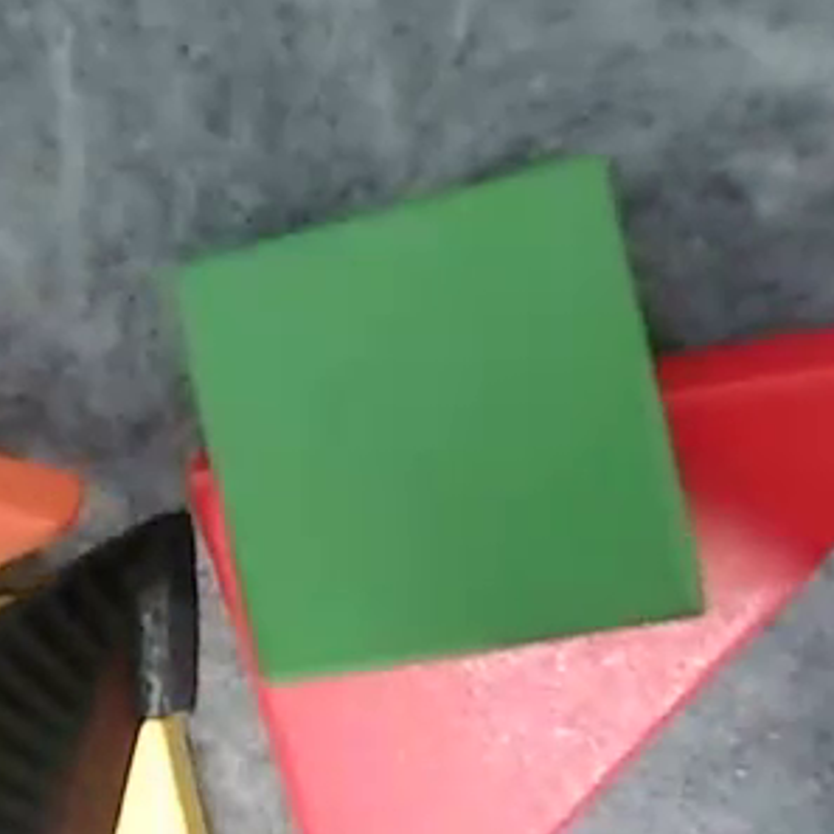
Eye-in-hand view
I'm curious how wide the green square is. Tell me briefly. Answer: I'd put it at 3.3 cm.
Estimate the real-world distance between the green square at pixel (x=431, y=405) and the red triangle at pixel (x=431, y=776). Tell me briefly. Answer: That's roughly 4.0 cm.
